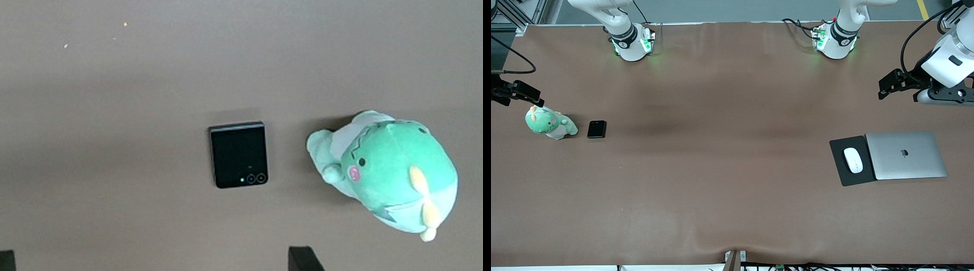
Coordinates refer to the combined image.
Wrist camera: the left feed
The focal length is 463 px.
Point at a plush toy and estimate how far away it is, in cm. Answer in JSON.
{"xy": [390, 172], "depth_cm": 44.0}
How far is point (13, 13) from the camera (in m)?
0.587
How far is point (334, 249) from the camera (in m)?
0.643
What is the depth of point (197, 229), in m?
0.637
